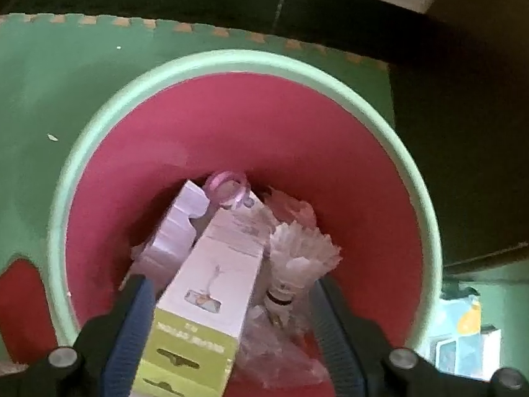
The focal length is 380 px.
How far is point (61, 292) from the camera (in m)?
0.19
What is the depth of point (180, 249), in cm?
29.8
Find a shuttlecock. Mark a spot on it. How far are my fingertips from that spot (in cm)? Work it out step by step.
Where the fingertips would meet: pixel (229, 284), depth ≈ 13.1 cm
Shuttlecock: pixel (301, 254), depth ≈ 32.5 cm
Forward = object depth − fingertip depth = 32.5 − 13.1 = 19.4 cm
Right of the fingertips ≈ 6.2 cm
Down from the fingertips ≈ 2.6 cm
Distance = √(forward² + right² + down²) = √(19.4² + 6.2² + 2.6²) = 20.5 cm
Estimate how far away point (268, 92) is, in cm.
26.4
